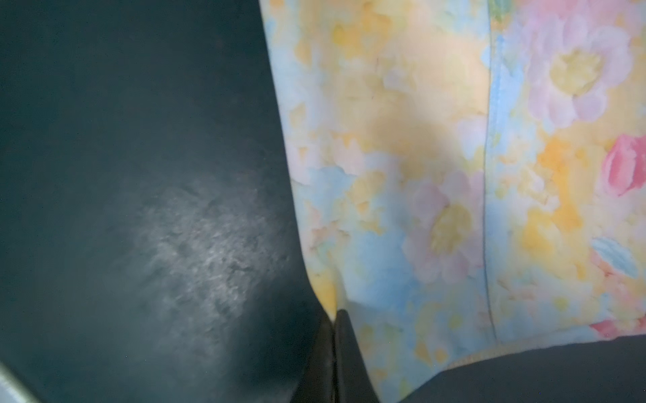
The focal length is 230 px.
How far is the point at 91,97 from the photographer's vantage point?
92 millimetres

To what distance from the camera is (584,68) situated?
11.3 cm

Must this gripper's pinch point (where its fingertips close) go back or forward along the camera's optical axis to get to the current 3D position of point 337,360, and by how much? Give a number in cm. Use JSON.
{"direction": "back", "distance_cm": 2.6}

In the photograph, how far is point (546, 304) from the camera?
0.372 ft

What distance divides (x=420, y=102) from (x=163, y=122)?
0.113m

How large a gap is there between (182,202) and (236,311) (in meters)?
0.051

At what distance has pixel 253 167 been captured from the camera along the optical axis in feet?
0.334

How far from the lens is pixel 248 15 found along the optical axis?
0.101m

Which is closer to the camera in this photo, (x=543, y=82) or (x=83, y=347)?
(x=83, y=347)

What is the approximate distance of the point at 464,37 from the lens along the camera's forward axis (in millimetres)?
104

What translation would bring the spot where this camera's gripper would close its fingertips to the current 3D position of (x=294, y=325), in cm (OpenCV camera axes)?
(-1.5, 0.5, 0.8)

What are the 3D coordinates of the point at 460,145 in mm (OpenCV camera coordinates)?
(62, -22, 107)

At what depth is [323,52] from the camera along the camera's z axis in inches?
3.85

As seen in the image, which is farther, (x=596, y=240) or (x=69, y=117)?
(x=596, y=240)

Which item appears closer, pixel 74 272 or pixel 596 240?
pixel 74 272

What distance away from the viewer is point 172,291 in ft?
0.313

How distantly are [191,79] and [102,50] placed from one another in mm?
35

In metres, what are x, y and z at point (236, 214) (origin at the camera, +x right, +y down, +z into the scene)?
(-0.042, 0.008, 0.100)

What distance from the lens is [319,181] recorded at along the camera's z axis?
0.099m

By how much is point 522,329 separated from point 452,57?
129 millimetres

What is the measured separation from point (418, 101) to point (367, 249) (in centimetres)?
6.7

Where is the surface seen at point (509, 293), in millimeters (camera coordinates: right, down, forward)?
(88, 45, 111)

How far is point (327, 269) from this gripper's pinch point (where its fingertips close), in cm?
2.1

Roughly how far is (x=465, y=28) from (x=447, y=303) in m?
0.121

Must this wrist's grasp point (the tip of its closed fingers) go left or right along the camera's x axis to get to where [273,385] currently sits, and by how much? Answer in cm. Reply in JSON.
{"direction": "left", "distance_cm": 2.4}
